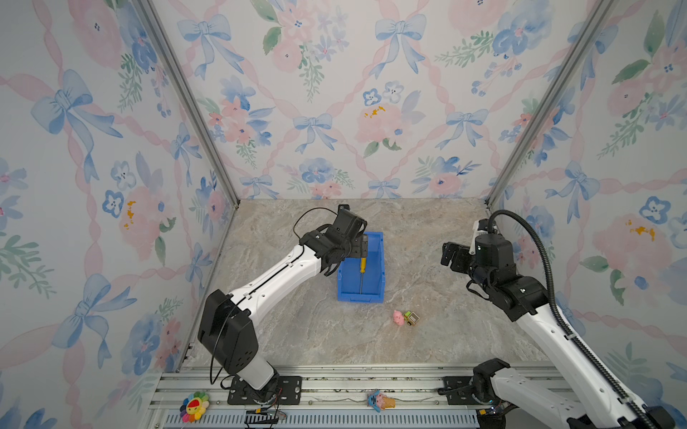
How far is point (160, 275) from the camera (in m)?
0.757
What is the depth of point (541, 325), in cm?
46.4
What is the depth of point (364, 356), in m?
0.818
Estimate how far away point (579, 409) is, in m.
0.479
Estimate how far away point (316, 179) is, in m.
1.172
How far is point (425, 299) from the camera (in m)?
0.934
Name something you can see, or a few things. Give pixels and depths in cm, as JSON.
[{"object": "small colourful toy block", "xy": [411, 318], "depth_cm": 85.2}, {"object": "blue orange small toy", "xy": [380, 400], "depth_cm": 71.3}, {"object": "pink pig toy", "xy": [398, 317], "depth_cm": 86.1}]
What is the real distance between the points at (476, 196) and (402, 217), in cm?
38.6
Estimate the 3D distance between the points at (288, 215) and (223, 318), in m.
0.721
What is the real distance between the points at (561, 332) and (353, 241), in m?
0.470
